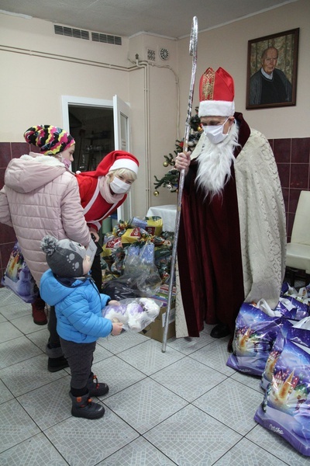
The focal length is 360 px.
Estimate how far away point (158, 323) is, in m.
2.516
